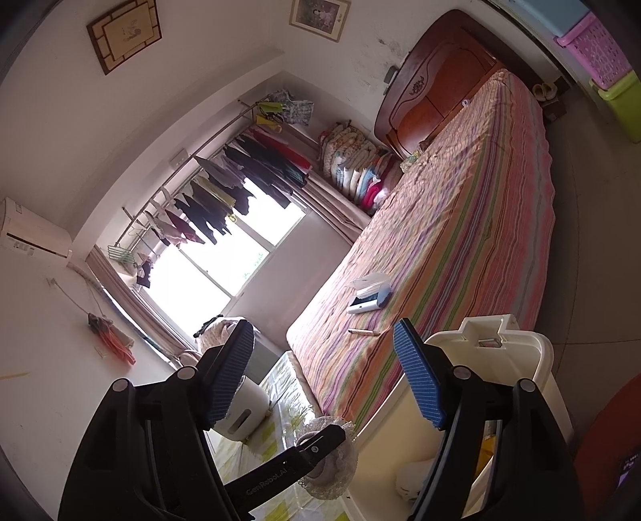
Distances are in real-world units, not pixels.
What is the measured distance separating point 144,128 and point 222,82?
899 millimetres

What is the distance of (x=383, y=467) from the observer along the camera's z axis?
210 millimetres

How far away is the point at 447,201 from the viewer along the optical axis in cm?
55.9

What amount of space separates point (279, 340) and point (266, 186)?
5.857 feet

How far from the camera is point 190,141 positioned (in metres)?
2.334

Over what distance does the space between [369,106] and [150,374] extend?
9.964ft

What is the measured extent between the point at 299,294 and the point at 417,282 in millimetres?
2568

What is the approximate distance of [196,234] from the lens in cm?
252.7

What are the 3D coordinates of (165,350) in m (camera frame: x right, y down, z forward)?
(-1.254, 0.699, 1.599)

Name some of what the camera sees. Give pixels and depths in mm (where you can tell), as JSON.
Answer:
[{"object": "bin", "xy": [541, 353]}, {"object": "hat", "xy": [341, 469], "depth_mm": 136}]

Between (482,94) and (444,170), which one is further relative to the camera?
(482,94)

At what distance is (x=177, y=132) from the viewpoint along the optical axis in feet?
5.878

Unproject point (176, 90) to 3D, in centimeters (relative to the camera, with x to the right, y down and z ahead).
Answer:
(-138.2, -163.7, 160.9)

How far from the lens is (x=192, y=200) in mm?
2330

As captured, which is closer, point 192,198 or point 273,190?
point 192,198

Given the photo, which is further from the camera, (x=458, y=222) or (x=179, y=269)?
(x=179, y=269)

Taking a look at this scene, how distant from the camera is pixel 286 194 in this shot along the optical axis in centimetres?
281.5

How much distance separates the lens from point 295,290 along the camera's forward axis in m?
2.949
